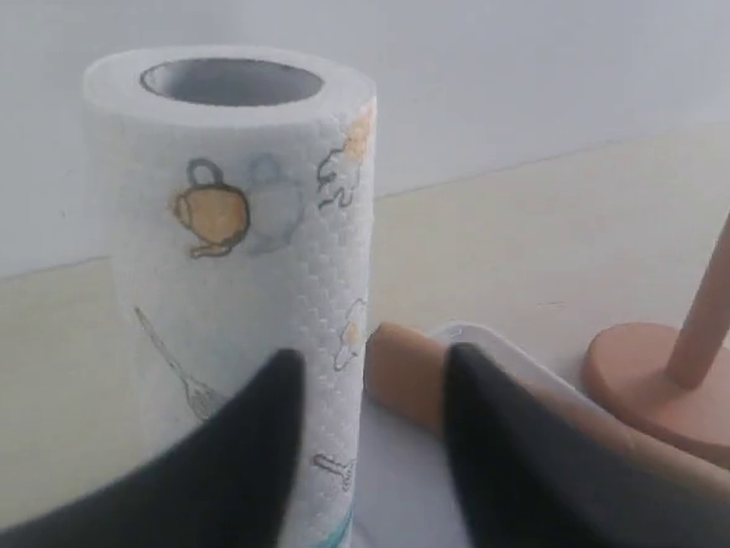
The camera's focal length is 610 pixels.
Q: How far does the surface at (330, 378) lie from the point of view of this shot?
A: 19.0 cm
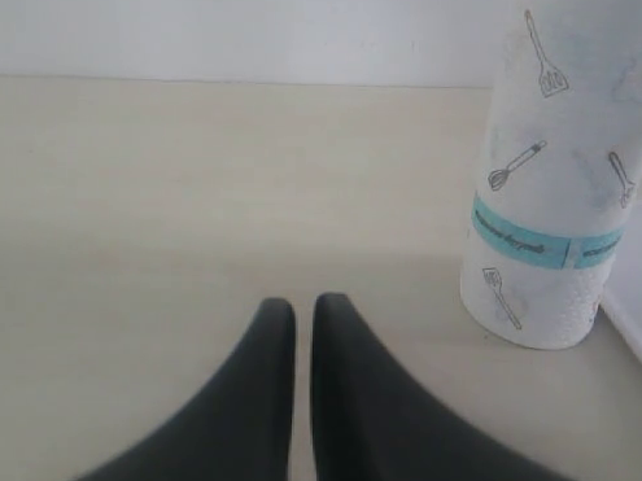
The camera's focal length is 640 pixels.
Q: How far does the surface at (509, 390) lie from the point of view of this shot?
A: 33.9 cm
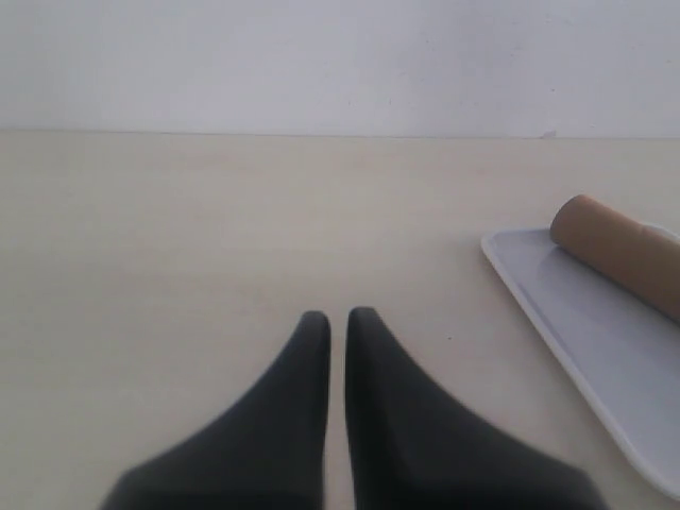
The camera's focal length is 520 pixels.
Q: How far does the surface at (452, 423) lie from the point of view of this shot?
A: 7.0 cm
